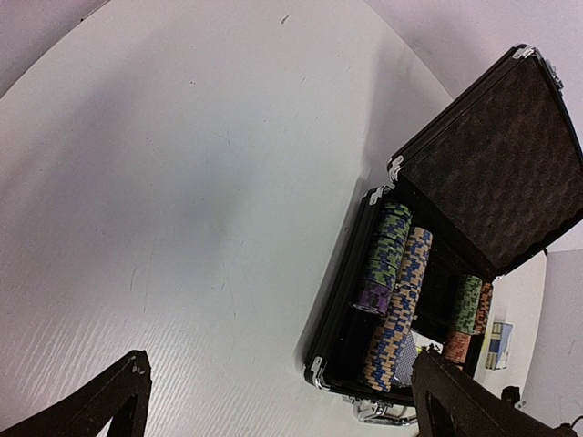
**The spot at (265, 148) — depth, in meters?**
0.29 meters

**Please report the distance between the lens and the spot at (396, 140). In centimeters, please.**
39 centimeters

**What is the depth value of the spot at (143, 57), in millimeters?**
240 millimeters

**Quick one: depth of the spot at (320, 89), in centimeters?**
33 centimeters

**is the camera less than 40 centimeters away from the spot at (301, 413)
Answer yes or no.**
Yes

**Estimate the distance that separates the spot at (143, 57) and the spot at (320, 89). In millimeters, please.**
194 millimeters

